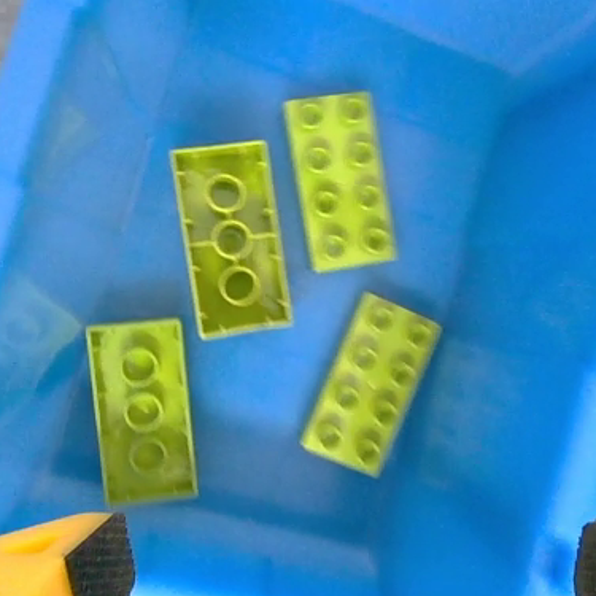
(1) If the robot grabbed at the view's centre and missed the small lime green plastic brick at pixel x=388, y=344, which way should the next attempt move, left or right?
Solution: right
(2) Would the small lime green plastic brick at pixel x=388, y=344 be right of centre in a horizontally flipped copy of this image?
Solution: no
